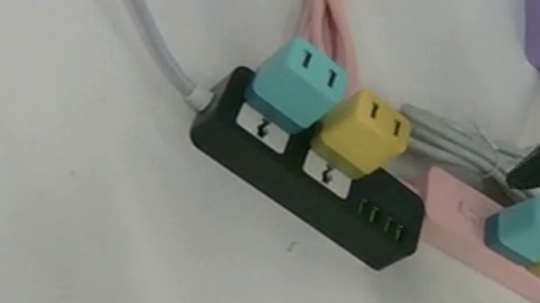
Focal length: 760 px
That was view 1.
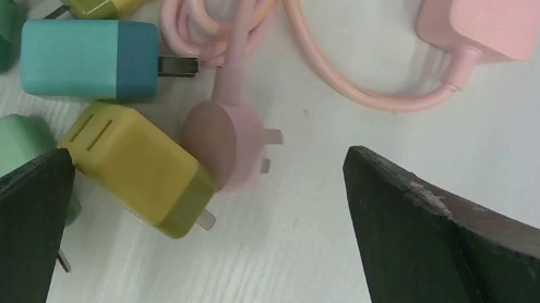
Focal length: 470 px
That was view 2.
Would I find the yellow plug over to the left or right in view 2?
left
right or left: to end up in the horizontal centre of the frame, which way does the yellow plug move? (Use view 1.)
left
